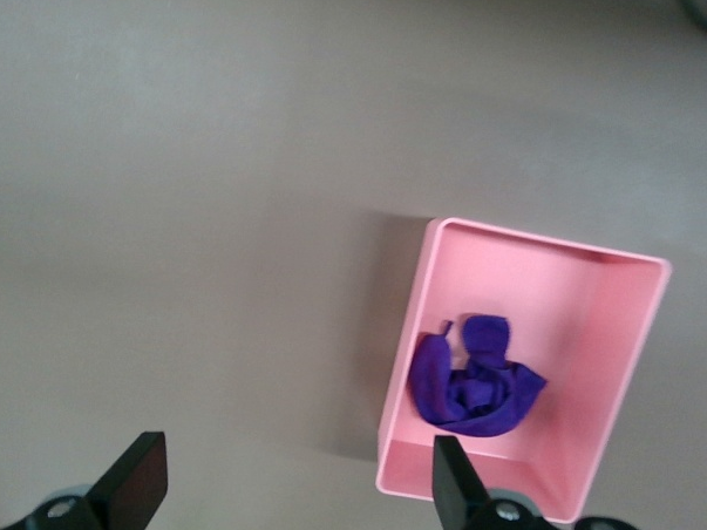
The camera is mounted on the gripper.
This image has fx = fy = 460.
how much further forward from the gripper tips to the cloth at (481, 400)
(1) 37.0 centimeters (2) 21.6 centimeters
1
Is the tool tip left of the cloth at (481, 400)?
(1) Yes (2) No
1
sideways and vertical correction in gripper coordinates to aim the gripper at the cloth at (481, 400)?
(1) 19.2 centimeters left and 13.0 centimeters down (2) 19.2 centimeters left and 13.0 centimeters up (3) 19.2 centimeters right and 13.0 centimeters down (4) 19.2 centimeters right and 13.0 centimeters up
3
